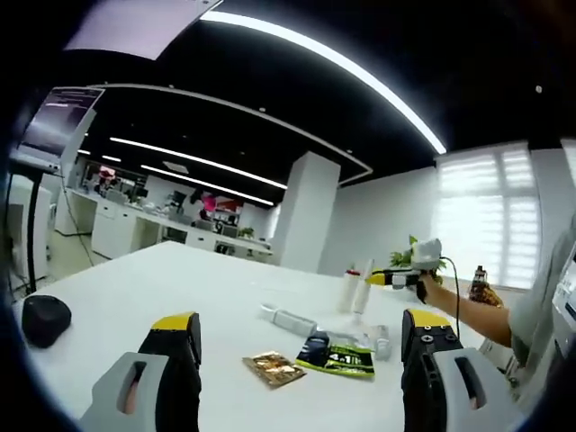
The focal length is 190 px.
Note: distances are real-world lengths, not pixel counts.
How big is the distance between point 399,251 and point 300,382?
9.501 feet

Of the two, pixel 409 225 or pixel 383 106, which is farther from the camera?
pixel 409 225

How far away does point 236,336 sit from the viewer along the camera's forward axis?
0.843 ft

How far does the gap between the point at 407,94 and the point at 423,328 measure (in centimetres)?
246.8

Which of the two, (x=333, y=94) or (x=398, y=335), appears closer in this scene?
(x=398, y=335)

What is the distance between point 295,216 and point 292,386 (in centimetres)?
307.1

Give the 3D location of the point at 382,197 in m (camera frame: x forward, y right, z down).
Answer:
(3.234, 1.580, -0.524)

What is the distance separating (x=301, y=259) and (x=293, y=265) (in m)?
0.16

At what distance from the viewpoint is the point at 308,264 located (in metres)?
3.31

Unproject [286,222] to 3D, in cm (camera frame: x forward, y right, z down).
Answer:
(331.7, -17.8, -5.7)

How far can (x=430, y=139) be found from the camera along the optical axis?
1.79m

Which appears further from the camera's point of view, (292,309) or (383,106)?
(383,106)

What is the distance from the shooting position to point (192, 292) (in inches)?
14.46

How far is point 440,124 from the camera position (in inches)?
67.79

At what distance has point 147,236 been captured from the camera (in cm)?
220.3

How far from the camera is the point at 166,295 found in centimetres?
29.7

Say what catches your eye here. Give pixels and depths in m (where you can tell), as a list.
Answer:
- gold sachet (273, 369): 0.194 m
- brown bottle (480, 286)
- black mouse (45, 319)
- green-black sachet (338, 358): 0.245 m
- spray bottle (349, 288): 0.535 m
- clear bottle (290, 319)

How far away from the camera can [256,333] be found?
11.30 inches
